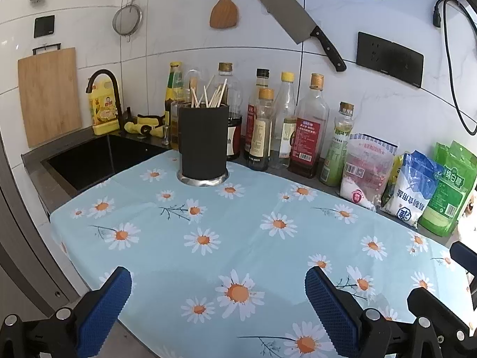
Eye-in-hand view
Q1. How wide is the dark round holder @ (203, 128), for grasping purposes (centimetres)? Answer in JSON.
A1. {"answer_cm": 10.0}

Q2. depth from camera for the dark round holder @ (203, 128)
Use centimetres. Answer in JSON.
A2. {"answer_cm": 39.3}

